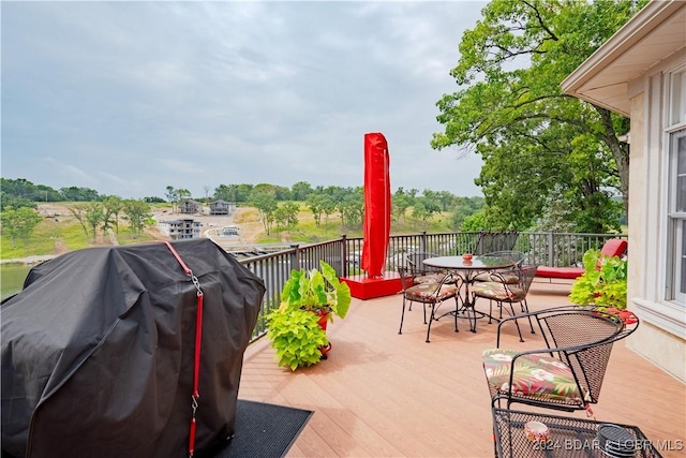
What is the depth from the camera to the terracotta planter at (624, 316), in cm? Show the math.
Edge pixels: (606, 308), (638, 321)
Real span across the view: about 30.6 cm
Span in pixels = sqrt((638 - 606)^2 + (321 - 308)^2) = 35 px
Focal length: about 350 px
Depth = focal length * real span / span in pixels = 350 * 30.6 / 35 = 306.0 cm
